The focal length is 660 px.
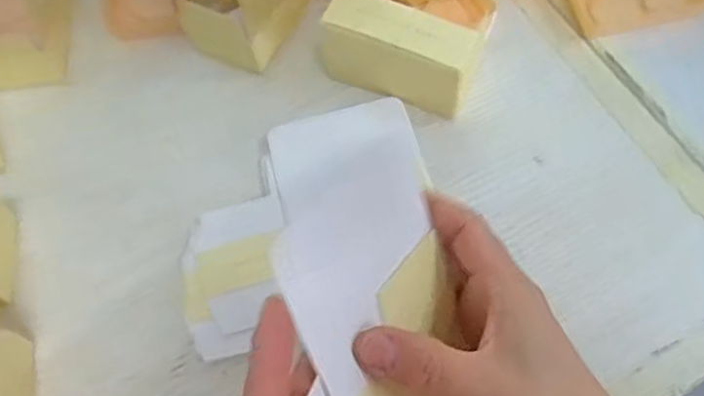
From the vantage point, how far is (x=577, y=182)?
1.425 ft

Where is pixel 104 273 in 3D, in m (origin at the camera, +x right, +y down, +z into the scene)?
(-0.152, 0.046, 0.419)

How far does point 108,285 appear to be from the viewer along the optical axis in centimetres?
41.5

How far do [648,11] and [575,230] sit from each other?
0.182 meters

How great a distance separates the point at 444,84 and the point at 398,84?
3.3cm

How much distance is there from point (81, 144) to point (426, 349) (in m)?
0.315

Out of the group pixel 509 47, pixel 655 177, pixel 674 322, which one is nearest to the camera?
pixel 674 322

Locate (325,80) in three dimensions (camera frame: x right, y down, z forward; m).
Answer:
(-0.019, -0.083, 0.467)

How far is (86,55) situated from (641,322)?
41.9 centimetres

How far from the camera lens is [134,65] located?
489mm

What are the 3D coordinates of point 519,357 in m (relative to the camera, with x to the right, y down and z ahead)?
(0.066, 0.063, 0.261)

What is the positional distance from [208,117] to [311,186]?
9.6 cm

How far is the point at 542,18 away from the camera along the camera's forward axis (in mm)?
484

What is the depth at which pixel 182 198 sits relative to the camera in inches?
17.26

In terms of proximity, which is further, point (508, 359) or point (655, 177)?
point (655, 177)

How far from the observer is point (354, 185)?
0.433 metres

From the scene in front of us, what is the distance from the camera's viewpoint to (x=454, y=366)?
24.8 centimetres

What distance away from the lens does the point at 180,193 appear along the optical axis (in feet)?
1.445

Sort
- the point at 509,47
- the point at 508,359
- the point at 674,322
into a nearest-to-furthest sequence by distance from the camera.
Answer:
the point at 508,359
the point at 674,322
the point at 509,47

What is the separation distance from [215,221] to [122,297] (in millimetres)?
71

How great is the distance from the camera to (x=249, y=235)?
0.425 m

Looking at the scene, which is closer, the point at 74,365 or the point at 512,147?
the point at 74,365

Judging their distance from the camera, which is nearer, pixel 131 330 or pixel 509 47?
pixel 131 330
